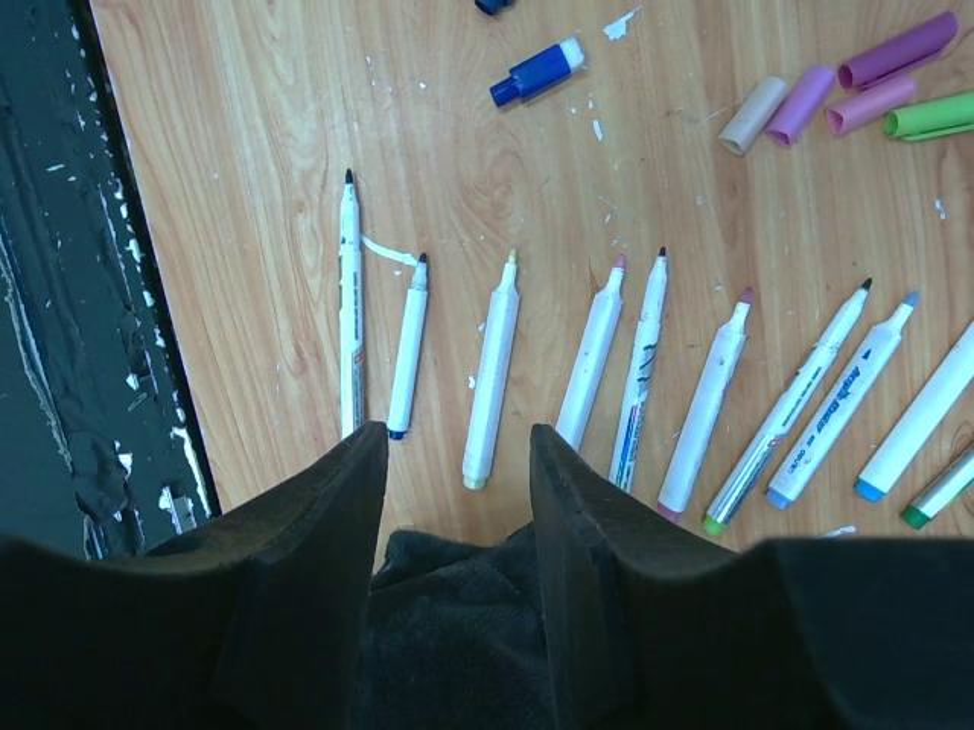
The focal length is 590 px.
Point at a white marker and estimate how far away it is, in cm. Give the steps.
Location: (884, 338)
Edges: (774, 505), (914, 292)
Size in the image = √((914 - 774)² + (505 - 292)²) = 255 px
True size ≈ 11.2 cm
Depth = focal length · true size / size in the image = 590 · 11.2 / 255 = 25.9 cm
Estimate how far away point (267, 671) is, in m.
0.067
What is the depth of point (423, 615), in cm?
21.7
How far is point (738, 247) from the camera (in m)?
0.262
